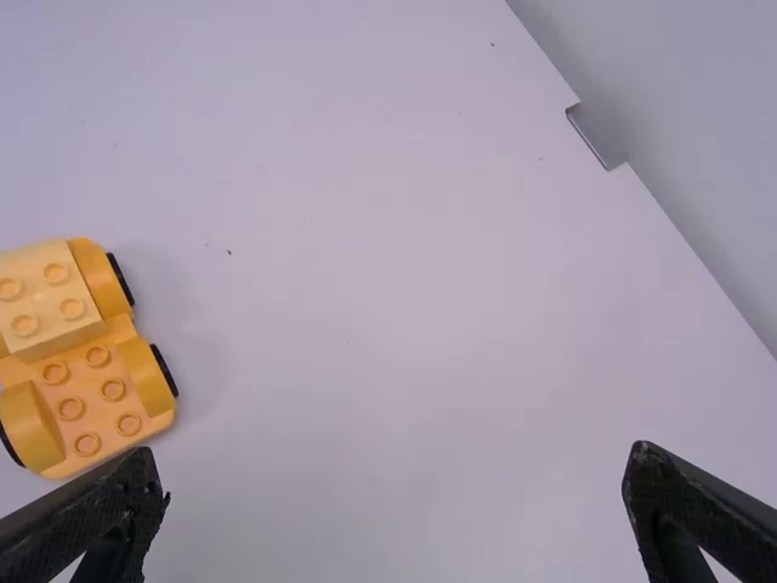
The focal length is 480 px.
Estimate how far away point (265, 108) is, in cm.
29.6
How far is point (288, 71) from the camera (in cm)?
31.3
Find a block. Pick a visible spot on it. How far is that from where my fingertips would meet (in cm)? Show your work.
Where the fingertips would meet: pixel (393, 471), depth ≈ 9.5 cm
Block: pixel (50, 315), depth ≈ 18.2 cm
Ahead = object depth - fingertip depth = 18.2 - 9.5 = 8.7 cm
Right of the fingertips ≈ -13.2 cm
Down from the fingertips ≈ -2.8 cm
Distance = √(ahead² + right² + down²) = √(8.7² + (-13.2)² + (-2.8)²) = 16.1 cm
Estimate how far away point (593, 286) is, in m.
0.34
